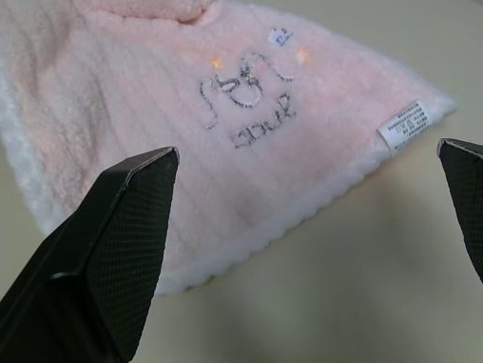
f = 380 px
### how wide the white sewn-in tag is?
I'd say 1.4 cm.

### Tell me the distance from the viewpoint to the white sewn-in tag.
Looks like 19.0 cm.

### distance from the towel to the white sewn-in tag?
That's roughly 12.1 cm.

